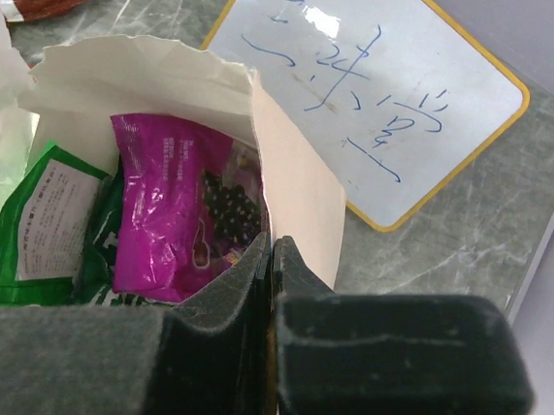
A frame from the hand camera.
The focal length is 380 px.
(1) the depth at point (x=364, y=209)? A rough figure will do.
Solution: Roughly 44 cm.
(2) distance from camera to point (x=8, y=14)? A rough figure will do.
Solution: Roughly 41 cm.
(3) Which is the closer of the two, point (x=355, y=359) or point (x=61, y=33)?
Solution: Point (x=355, y=359).
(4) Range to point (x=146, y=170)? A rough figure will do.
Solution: Roughly 28 cm.
